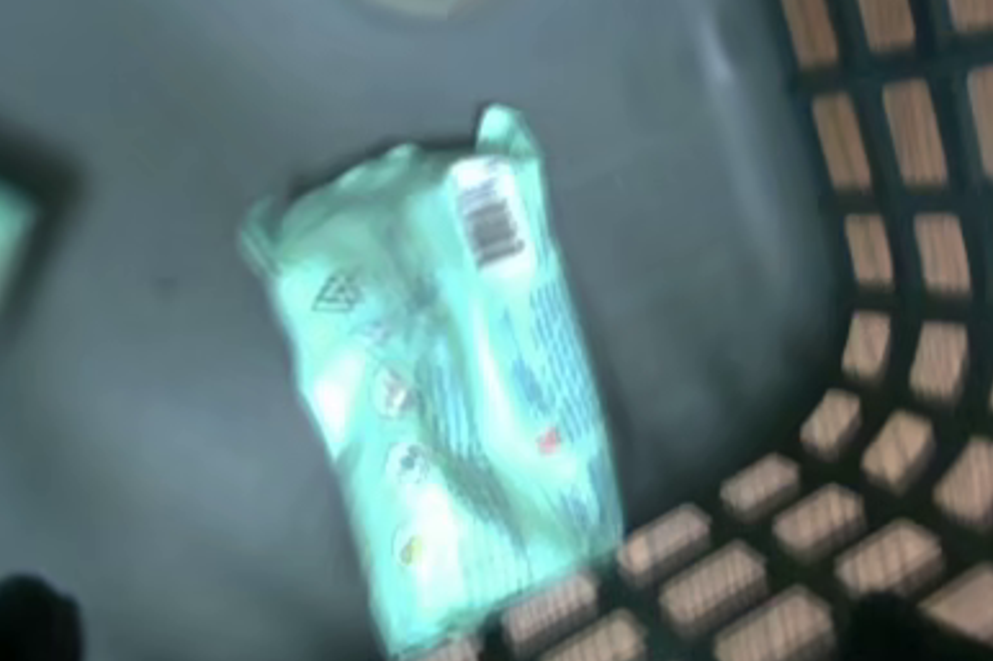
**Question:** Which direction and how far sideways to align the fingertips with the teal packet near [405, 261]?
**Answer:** left: 1.1 centimeters

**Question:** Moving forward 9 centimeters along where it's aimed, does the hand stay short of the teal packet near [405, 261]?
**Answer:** yes

